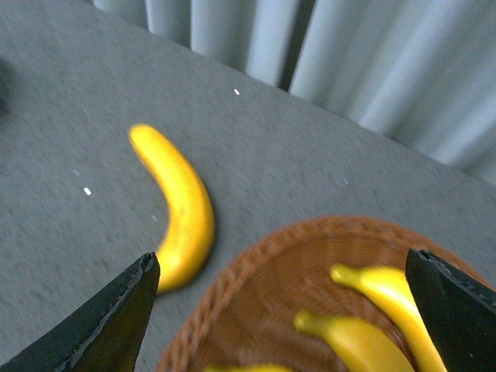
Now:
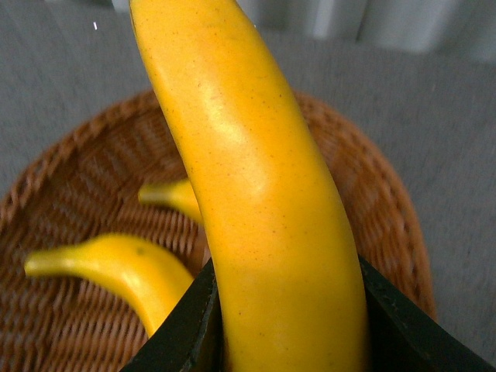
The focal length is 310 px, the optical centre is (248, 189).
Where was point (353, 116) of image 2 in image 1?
[476, 266]
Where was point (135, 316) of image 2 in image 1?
out of view
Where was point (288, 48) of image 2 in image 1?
[414, 166]
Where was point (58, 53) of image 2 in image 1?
[200, 110]
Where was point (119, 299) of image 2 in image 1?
out of view
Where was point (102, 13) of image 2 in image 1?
[241, 76]
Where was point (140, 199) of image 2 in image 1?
[296, 326]
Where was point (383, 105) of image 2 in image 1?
out of view
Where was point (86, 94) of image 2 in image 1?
[224, 164]
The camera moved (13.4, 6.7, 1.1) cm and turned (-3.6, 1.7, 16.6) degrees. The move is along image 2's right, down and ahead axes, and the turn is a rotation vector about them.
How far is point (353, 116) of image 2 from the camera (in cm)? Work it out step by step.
In image 1: (476, 266)
Lens distortion: small
With the camera's turn undone = (476, 266) rotated by (3.6, -1.7, -16.6) degrees = (470, 180)
Disparity in x = 470 - 353 = 117 px
Pixels from centre = 470 - 248 = 222 px
Depth = (focal length * move right - pixels from centre * move ahead) / disparity = (310 * 13.4 - 222 * 1.1) / 117 = (4154 - 244.2) / 117 = 3909.8 / 117 = 33.4 cm
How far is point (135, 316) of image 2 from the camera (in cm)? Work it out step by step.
In image 1: out of view, so can't triangulate
Depth by eye ~ 20.6 cm
